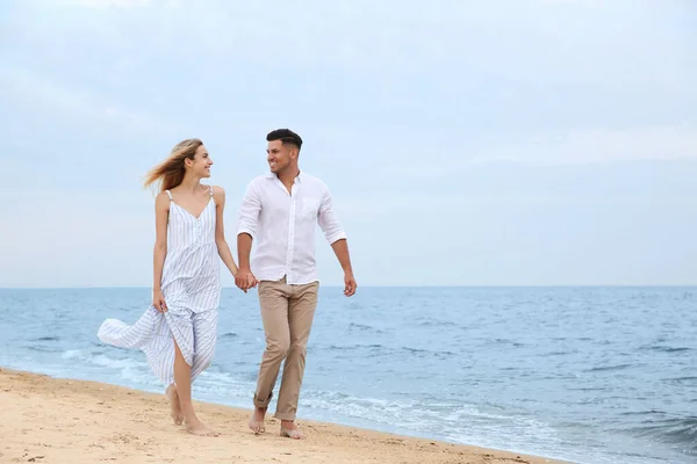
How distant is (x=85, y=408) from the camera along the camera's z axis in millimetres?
7598

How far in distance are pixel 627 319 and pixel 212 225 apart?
35212 millimetres

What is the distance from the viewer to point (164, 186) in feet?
20.0

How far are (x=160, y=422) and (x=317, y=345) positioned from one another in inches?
665

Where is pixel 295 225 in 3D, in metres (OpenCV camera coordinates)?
(-0.37, -0.05, 6.10)

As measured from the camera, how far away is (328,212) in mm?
6375

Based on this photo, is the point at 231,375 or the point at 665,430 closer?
the point at 665,430

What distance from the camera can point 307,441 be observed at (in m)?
6.43

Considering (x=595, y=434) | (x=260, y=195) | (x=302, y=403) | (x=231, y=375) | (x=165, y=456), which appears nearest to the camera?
(x=165, y=456)

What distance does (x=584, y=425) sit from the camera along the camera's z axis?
10.2 m

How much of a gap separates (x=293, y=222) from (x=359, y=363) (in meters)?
12.3

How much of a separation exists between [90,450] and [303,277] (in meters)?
1.81

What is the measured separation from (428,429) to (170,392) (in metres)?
3.90

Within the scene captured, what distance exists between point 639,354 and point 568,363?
3.33 m

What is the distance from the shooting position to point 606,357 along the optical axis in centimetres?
1991

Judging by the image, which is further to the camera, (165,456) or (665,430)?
(665,430)

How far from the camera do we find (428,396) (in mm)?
12531

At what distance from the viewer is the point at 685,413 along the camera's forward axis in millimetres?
11266

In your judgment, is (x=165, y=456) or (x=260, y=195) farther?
(x=260, y=195)

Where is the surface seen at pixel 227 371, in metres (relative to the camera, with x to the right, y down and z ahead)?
(-2.24, 2.58, 15.84)

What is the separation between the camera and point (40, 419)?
6.52 m

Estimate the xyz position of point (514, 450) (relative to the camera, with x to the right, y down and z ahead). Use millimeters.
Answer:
(1576, 2085, 8195)

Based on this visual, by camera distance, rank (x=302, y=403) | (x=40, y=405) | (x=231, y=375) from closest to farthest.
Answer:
(x=40, y=405) < (x=302, y=403) < (x=231, y=375)
